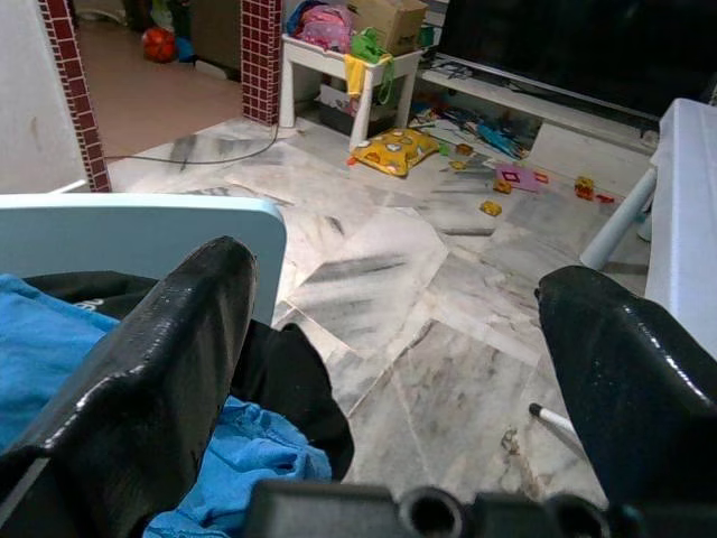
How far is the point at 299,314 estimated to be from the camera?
1.13 metres

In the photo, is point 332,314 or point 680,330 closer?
point 680,330

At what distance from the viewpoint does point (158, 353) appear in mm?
60

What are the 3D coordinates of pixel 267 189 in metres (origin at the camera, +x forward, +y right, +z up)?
(1.506, -0.311, 0.256)

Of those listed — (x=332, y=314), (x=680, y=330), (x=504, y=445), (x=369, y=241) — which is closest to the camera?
(x=680, y=330)

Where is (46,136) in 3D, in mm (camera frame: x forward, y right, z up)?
(1152, -808, 337)

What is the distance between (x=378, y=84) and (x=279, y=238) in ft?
4.42

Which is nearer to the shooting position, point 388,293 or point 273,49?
point 388,293

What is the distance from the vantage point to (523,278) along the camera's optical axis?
1.37 m

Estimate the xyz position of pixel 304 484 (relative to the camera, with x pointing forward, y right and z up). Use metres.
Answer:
(0.065, -0.008, -0.031)

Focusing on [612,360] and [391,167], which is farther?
[391,167]

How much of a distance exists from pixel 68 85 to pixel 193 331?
1.36 metres

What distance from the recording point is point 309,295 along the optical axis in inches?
46.68

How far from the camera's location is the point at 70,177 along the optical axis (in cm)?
123.9

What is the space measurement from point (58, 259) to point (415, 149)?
60.00 inches

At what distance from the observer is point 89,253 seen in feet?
1.39

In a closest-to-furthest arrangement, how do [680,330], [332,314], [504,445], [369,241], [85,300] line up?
[680,330] → [85,300] → [504,445] → [332,314] → [369,241]

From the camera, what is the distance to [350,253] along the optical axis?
4.366 ft

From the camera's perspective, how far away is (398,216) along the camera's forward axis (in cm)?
151.0

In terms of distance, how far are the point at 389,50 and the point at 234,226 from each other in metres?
1.43

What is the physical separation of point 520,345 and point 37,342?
43.38 inches

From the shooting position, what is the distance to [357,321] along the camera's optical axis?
1.15 meters

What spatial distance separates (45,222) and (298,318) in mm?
758
